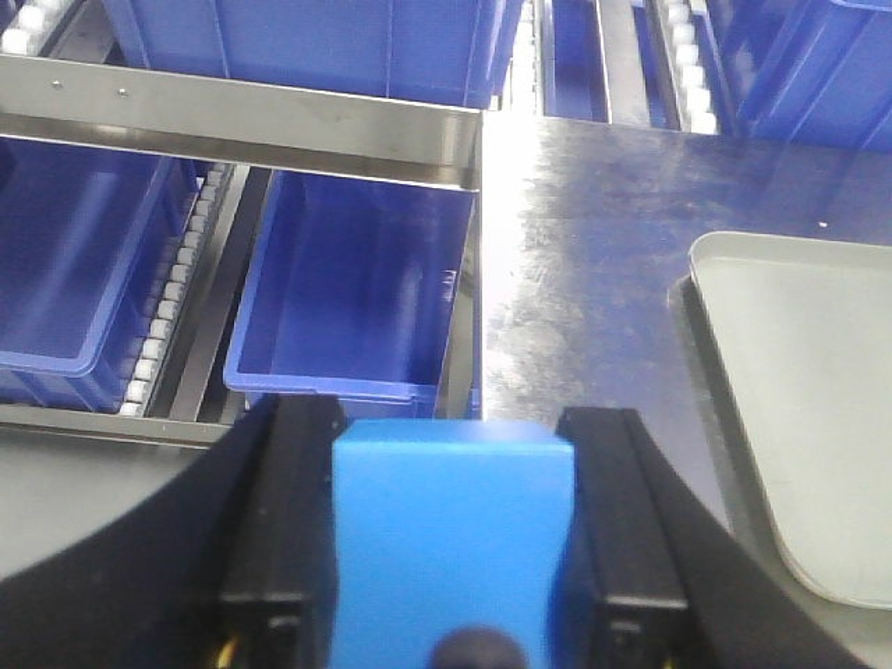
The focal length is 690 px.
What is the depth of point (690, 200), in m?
0.522
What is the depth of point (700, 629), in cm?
6.9
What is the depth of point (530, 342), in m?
0.414
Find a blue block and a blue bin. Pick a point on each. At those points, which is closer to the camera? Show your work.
Blue block: at (453, 509), depth: about 9.2 cm
Blue bin: at (441, 52), depth: about 55.6 cm
Depths: 9.2 < 55.6
Closer to the camera: blue block
